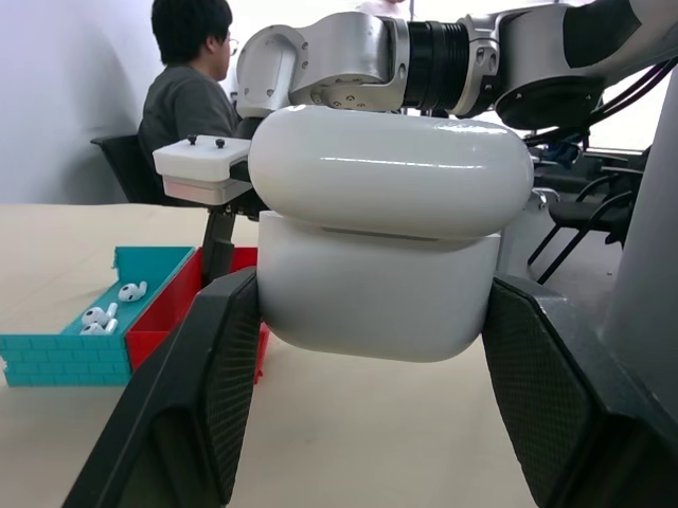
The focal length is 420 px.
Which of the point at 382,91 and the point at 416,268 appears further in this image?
the point at 382,91

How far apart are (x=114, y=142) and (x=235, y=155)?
0.86 meters

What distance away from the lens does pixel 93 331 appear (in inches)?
11.68

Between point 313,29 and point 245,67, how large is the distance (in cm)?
5.2

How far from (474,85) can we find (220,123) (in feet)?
2.75

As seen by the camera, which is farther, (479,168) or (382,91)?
(382,91)

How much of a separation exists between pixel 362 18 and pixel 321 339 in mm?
242

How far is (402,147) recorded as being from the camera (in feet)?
0.24

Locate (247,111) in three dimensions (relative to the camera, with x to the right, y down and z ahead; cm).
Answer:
(-6.0, -9.6, 28.1)

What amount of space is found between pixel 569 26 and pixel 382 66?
0.12 metres

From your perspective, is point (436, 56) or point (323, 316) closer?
point (323, 316)

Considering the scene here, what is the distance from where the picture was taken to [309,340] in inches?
3.56

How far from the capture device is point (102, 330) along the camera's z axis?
0.30m

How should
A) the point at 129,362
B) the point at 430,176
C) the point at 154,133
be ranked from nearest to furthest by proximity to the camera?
the point at 430,176 < the point at 129,362 < the point at 154,133

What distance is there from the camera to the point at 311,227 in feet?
0.28

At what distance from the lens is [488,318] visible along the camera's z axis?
0.09 m

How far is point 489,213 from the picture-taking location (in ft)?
0.24

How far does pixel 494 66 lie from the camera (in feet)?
0.90

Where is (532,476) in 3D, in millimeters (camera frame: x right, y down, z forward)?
(33, 37, 70)

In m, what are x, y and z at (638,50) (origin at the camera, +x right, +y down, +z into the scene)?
(0.171, -0.117, 0.237)

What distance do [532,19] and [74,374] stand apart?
36.4cm

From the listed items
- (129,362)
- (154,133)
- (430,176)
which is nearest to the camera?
(430,176)

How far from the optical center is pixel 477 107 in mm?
293
